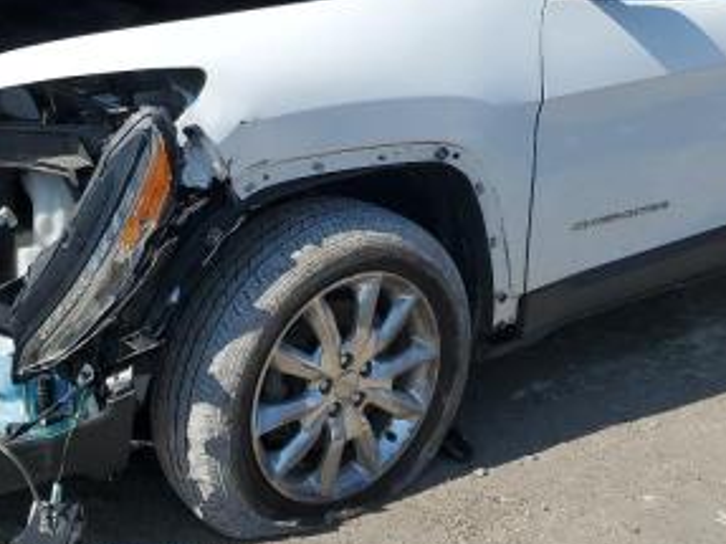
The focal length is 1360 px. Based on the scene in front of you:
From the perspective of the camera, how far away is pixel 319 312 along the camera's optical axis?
3.23 metres

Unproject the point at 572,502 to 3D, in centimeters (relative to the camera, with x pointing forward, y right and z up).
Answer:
(372, 57, -62)

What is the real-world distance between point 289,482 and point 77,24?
1208mm

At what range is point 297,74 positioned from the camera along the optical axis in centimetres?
304

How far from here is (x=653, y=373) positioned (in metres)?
4.59

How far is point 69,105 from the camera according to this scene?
2874mm

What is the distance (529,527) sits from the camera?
3.57 m

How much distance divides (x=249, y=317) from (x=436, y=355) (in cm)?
64

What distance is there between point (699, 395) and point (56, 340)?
95.5 inches

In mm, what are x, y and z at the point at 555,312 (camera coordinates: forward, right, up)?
(3854, 542, -112)

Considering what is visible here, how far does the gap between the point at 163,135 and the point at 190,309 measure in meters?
0.47

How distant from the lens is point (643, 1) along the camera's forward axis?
3.74 m

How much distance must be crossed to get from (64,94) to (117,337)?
526mm

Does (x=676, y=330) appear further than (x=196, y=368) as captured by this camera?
Yes

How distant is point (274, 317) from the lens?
3093 millimetres

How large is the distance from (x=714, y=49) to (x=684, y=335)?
1.35m

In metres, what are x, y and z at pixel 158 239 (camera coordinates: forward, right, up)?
(2.81, -0.42, 0.07)

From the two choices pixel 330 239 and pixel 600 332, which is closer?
pixel 330 239

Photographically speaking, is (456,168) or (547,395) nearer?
(456,168)

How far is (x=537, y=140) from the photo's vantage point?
3.52m

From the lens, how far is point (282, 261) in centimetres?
311
